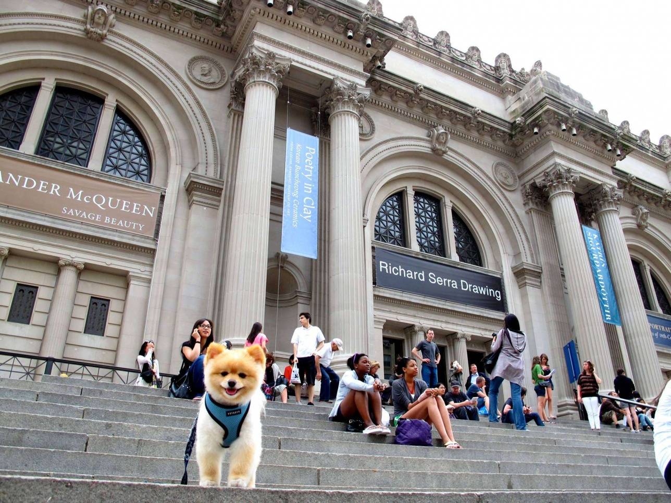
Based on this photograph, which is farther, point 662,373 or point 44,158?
point 662,373

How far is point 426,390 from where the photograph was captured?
305 inches

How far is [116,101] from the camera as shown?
54.5 feet

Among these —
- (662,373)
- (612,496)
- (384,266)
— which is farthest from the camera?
(662,373)

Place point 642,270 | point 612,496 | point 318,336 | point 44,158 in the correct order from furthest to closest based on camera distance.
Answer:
point 642,270 > point 44,158 > point 318,336 > point 612,496

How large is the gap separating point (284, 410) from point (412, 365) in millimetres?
2323

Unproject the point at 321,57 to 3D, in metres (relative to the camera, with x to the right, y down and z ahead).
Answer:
(-0.46, -6.30, 17.14)

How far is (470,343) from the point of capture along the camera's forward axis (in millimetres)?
20125

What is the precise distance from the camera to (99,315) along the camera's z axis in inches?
563

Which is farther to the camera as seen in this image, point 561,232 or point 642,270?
point 642,270

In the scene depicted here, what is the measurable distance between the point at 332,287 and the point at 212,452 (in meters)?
11.2

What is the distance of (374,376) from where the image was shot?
354 inches

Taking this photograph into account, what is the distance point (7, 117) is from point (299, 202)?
28.3ft

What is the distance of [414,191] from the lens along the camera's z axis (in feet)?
71.5

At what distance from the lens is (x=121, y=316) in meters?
14.5

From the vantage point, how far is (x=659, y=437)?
107 inches

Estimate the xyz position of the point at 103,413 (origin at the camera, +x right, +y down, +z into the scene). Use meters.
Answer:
(-2.89, 2.01, 6.59)

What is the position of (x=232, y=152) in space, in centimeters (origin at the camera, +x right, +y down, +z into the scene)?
(-321, -308, 1652)

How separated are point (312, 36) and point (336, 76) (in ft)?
4.98

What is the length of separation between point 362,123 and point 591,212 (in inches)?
455

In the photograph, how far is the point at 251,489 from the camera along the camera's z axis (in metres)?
3.36

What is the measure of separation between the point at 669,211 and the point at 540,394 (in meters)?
20.0

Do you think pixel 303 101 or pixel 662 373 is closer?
pixel 303 101
